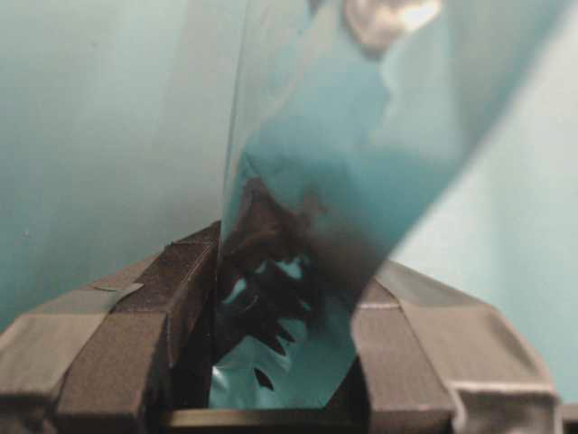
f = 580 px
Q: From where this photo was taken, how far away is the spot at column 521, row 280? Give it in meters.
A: about 0.169 meters
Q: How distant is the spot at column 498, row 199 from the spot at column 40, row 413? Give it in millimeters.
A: about 151 millimeters
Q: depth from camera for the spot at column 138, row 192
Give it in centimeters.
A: about 17.0 centimeters
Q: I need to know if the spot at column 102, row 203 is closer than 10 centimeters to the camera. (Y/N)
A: N
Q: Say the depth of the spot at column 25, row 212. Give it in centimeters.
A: about 16.4 centimeters
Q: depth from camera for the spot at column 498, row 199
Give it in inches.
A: about 7.2 inches
